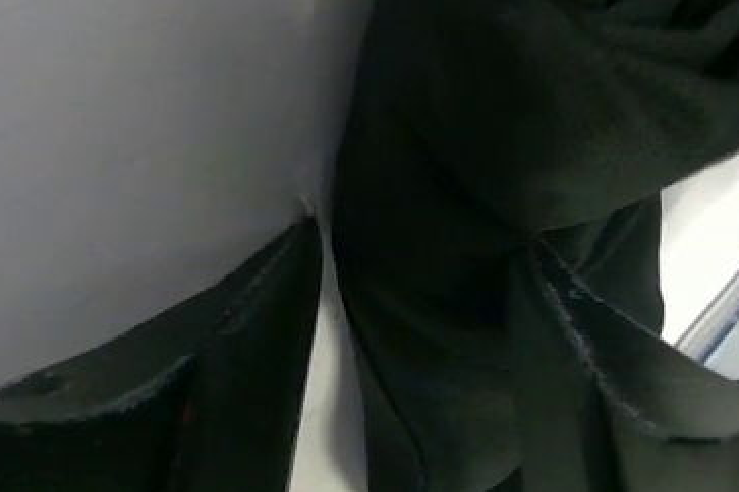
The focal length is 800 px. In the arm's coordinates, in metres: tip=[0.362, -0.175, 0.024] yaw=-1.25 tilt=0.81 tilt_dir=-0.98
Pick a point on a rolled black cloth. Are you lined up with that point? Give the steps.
Rolled black cloth: pixel (566, 43)
Going straight down, the gripper lands at: (409, 244)
Gap right in the image ~ 0.014 m
Gap up in the image ~ 0.046 m
Image right, in the arm's axes = (cos(yaw), sin(yaw)) = (cos(-1.25), sin(-1.25)) = (0.315, -0.949)
Image up, in the arm's axes = (-sin(yaw), cos(yaw)) = (0.949, 0.315)
Move = gap right * image right + gap up * image up = 0.014 * (0.315, -0.949) + 0.046 * (0.949, 0.315) = (0.048, 0.001) m
Target = tip + move = (0.362, -0.175) + (0.048, 0.001) = (0.410, -0.174) m
Distance to move = sqrt(0.048**2 + 0.001**2) = 0.048 m
Lined up (within 0.02 m)? 0.048 >= 0.02, so no
